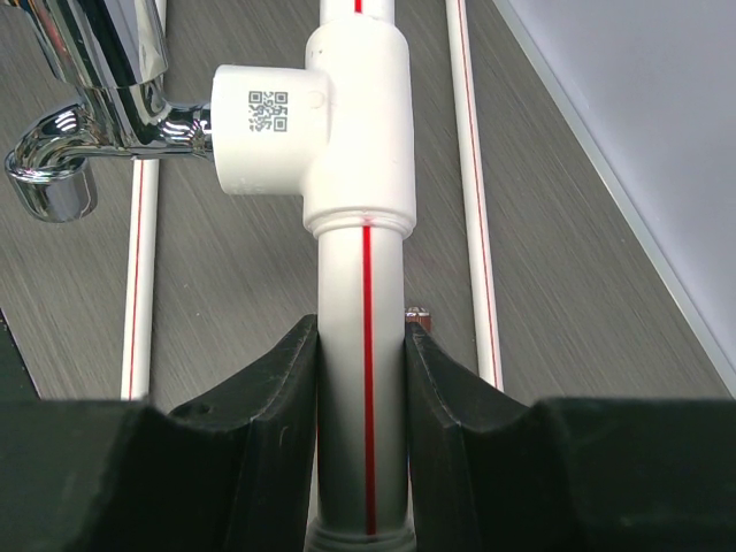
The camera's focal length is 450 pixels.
Q: What's the range from the camera to point (216,20) in mm?
A: 553 mm
Q: Between point (642,194) and point (122,91), what's closest to the camera?
A: point (122,91)
Q: Taking depth into account, what's the distance between point (234,335) and point (568,101) in mm?
A: 530 mm
Q: Estimate the distance that separates point (642,194) and point (216,20). [mm]
A: 590 mm
Q: what depth is point (574,145) at
[mm]
A: 595 mm
Q: From where this photo was taken, how far away is point (568,101) in mm?
A: 609 mm
Q: If I'm looking through this camera, how far away is point (234,335) in mm?
A: 490 mm
Q: How far into the scene is point (567,393), counting from the camera in mm?
A: 532 mm
